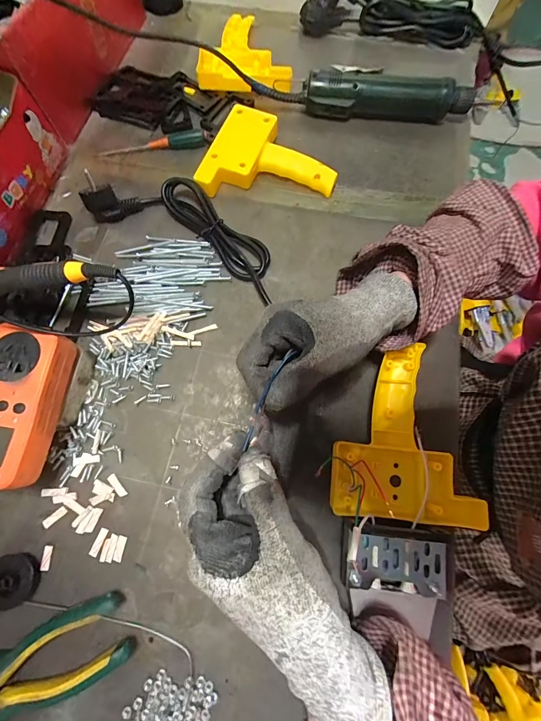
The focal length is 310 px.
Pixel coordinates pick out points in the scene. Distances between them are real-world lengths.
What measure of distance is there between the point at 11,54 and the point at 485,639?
86.4 cm

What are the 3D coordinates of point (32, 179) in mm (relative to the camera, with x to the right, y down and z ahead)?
(-270, -205, 357)

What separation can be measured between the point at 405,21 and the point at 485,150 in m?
1.212

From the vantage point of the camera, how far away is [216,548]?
17.3 cm

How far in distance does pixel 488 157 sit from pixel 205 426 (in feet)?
5.602

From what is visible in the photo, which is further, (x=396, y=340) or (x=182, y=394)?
(x=182, y=394)

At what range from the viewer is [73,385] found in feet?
0.959

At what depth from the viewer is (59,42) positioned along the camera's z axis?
1.177 feet

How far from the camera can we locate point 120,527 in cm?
27.8

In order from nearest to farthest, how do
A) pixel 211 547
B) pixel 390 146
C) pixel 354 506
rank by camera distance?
pixel 211 547 → pixel 354 506 → pixel 390 146

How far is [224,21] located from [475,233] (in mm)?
508

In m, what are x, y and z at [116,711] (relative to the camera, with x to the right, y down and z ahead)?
(-0.117, 0.267, 0.239)

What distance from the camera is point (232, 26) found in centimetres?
46.2

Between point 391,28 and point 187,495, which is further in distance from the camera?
point 391,28

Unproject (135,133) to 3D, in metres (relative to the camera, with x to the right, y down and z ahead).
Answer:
(-0.187, -0.314, 0.435)

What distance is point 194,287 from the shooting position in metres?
0.349

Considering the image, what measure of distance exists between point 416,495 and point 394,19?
63.1 cm

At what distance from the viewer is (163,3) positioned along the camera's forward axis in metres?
0.489

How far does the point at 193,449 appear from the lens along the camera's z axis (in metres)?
0.297

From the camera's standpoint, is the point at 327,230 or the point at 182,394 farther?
the point at 327,230

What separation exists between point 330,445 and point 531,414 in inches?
7.00

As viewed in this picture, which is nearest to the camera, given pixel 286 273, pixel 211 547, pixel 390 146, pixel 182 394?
pixel 211 547

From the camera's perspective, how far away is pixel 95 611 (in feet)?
0.790
